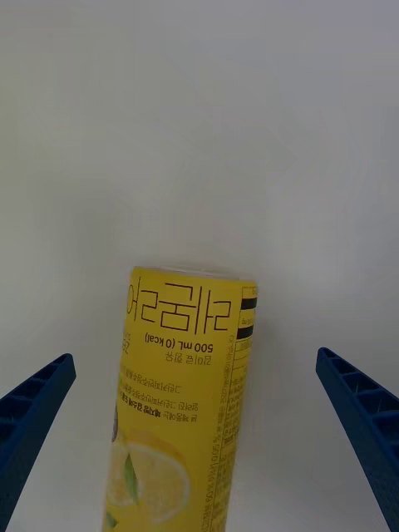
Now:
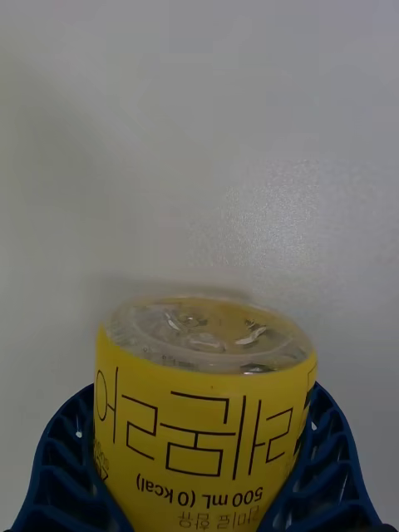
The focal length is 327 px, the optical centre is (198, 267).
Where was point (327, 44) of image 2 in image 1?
[270, 109]
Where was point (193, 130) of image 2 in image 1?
[189, 164]
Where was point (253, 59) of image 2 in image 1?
[224, 121]
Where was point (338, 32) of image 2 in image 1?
[276, 102]
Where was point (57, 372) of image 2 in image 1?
[103, 321]
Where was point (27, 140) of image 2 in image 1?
[90, 175]
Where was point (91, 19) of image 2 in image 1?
[129, 105]
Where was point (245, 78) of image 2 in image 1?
[220, 132]
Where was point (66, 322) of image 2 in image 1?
[109, 286]
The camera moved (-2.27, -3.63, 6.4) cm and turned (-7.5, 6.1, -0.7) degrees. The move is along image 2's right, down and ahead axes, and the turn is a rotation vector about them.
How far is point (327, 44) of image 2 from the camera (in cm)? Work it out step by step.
Same point in image 1: (270, 109)
Lens distortion: small
With the camera's turn undone = (270, 109) rotated by (7.5, -6.1, 0.7) degrees = (240, 57)
Parallax in x = 240 - 327 = -87 px
Pixels from centre = 240 - 198 = 42 px
Depth = (focal length * move right - pixels from centre * move ahead) / parallax = (327 * (-2.27) - 42 * 6.4) / (-87) = (-742.29 - 268.8) / (-87) = -1011.09 / (-87) = 11.6 cm
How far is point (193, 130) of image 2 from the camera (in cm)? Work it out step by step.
Same point in image 1: (189, 164)
Lens distortion: small
With the camera's turn undone = (189, 164) rotated by (7.5, -6.1, 0.7) degrees = (154, 113)
Parallax in x = 154 - 193 = -39 px
Pixels from centre = 154 - 198 = -44 px
Depth = (focal length * move right - pixels from centre * move ahead) / parallax = (327 * (-2.27) - (-44) * 6.4) / (-39) = (-742.29 - (-281.6)) / (-39) = -460.69 / (-39) = 11.8 cm
